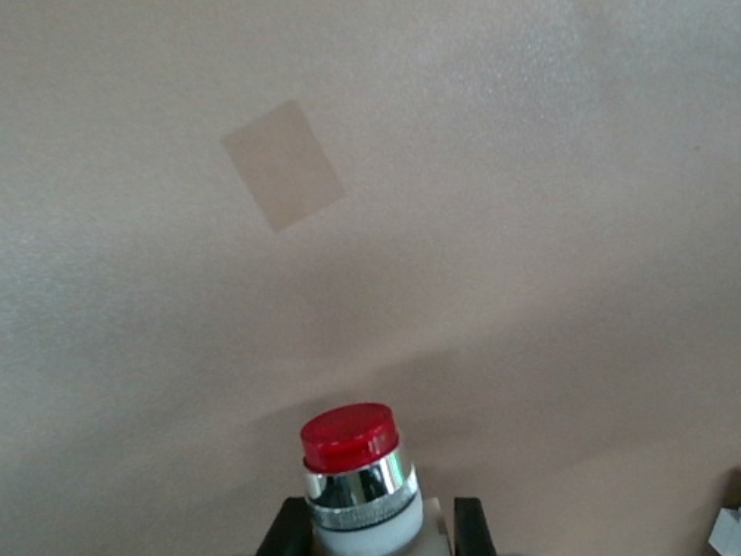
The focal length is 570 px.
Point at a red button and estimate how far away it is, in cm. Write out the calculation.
Pixel: (351, 435)
Edge pixels: (304, 450), (394, 425)
Apparent size = √((394 − 304)² + (450 − 425)²) = 93 px
Physical size ≈ 2.2 cm
Depth = focal length × physical size ÷ apparent size = 570 × 2.2 ÷ 93 = 13.5 cm
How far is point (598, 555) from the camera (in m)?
0.20
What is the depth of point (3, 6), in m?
0.14
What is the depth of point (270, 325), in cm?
16.9
